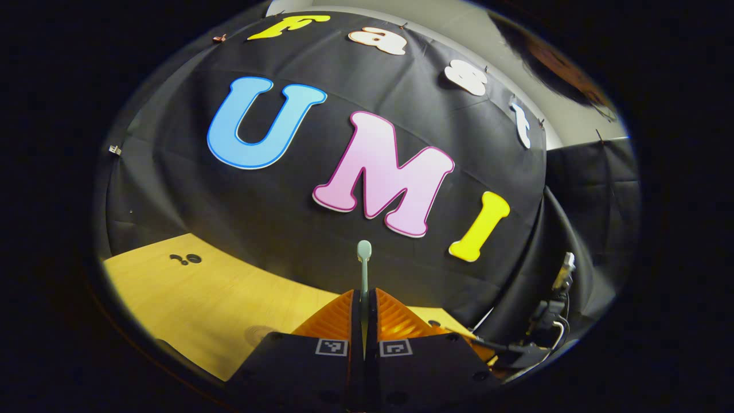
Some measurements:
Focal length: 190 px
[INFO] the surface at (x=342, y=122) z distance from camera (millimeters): 439
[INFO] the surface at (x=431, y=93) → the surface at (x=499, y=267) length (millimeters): 862
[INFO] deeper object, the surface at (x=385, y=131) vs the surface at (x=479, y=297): surface at (x=479, y=297)
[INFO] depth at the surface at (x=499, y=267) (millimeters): 651
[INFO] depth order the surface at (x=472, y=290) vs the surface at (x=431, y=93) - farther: surface at (x=472, y=290)
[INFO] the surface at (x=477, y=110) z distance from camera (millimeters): 502
